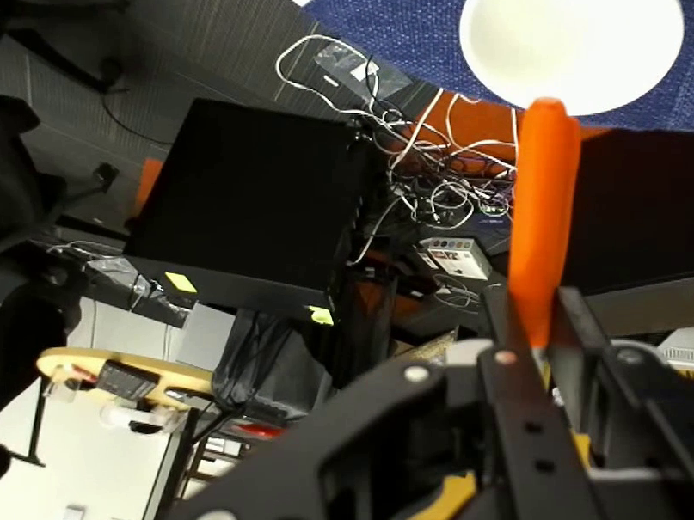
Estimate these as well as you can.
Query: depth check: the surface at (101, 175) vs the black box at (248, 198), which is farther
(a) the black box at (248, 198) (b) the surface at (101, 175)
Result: b
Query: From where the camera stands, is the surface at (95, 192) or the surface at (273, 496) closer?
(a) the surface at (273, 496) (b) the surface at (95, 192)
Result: a
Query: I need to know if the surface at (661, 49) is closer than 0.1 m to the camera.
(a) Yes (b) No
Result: b
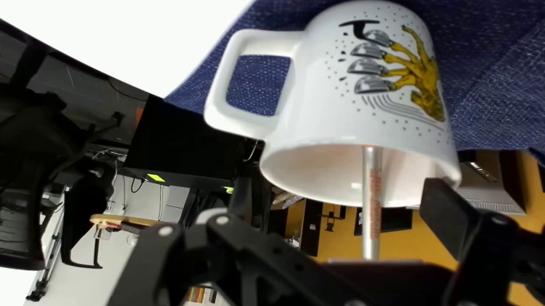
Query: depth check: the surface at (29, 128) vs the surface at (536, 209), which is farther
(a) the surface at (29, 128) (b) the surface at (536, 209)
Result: b
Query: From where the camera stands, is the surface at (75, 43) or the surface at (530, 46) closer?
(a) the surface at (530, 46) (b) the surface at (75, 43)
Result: a
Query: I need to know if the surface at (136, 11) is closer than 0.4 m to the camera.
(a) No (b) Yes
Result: b
